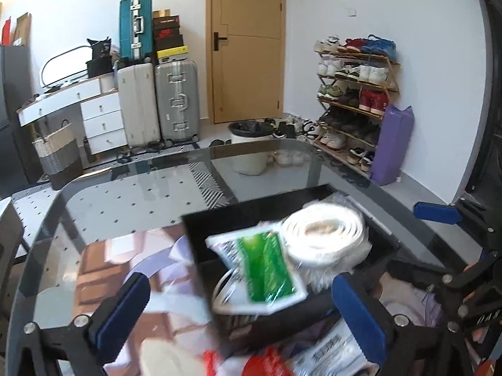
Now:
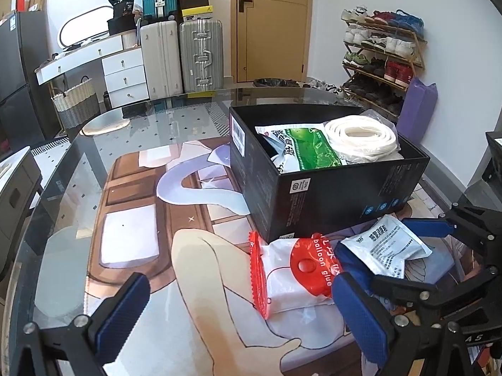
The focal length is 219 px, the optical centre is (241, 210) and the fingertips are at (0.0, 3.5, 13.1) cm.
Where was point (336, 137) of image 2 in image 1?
[294, 240]
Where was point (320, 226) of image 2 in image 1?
[276, 337]
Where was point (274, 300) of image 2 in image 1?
out of view
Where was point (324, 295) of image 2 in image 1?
out of view
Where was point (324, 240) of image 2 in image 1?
[275, 358]
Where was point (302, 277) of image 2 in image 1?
out of view
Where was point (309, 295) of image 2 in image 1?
out of view
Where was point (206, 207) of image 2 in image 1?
[168, 315]
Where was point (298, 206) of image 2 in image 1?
[245, 334]
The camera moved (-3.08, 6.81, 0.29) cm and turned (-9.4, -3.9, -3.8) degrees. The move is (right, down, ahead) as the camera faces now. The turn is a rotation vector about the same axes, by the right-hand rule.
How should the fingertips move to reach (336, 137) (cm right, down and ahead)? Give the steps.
In image 1: (294, 240)
Lens distortion: too large to triangulate
Depth by eye ≈ 18.4 cm
Right of the camera ≈ 9.0 cm
Down from the camera ≈ -6.9 cm
From the fingertips = (right, down, depth) - fingertips = (9.0, -6.9, 18.4) - (0.0, 3.5, 13.1) = (9.0, -10.4, 5.3) cm
Would the fingertips close on that exact spot? no
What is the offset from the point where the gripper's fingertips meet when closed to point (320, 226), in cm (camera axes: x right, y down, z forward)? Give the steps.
In image 1: (276, 337)
Lens distortion: too large to triangulate
Depth by eye ≈ 16.4 cm
Right of the camera ≈ 6.2 cm
Down from the camera ≈ 1.2 cm
From the fingertips = (right, down, depth) - fingertips = (6.2, 1.2, 16.4) - (0.0, 3.5, 13.1) = (6.2, -2.3, 3.3) cm
Would the fingertips close on that exact spot? no
